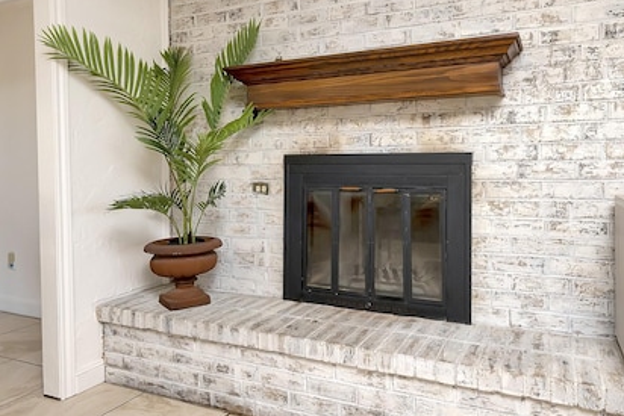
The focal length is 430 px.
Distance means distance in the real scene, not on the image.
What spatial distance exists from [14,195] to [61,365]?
80.0 inches

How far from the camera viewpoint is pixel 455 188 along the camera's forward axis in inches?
80.0

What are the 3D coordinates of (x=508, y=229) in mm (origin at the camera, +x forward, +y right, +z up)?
(1943, 922, -99)

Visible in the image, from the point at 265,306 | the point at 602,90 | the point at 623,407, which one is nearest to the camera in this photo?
the point at 623,407

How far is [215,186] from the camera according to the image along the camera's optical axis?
104 inches

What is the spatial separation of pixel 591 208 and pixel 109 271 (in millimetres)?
2516

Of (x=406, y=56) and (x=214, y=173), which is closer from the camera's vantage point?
(x=406, y=56)

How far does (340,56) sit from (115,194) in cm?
151

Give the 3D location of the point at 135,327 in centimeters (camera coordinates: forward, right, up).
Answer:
(244, -91, -61)

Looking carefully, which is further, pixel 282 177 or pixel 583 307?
pixel 282 177

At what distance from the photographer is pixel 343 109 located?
2.32m

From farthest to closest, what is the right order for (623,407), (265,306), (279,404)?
(265,306) → (279,404) → (623,407)

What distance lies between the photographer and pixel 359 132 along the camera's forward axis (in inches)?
89.9

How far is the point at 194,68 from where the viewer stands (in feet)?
9.12

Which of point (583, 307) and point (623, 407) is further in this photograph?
point (583, 307)

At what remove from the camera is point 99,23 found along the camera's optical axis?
245 centimetres

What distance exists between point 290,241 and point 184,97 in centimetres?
118

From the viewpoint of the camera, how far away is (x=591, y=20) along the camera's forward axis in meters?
1.69

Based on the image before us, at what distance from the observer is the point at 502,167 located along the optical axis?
6.35ft

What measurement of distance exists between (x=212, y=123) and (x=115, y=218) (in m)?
0.79

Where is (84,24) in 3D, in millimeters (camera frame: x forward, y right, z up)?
(2375, -1197, 981)

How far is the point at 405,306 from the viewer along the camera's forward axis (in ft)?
7.19

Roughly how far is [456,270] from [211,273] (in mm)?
1528
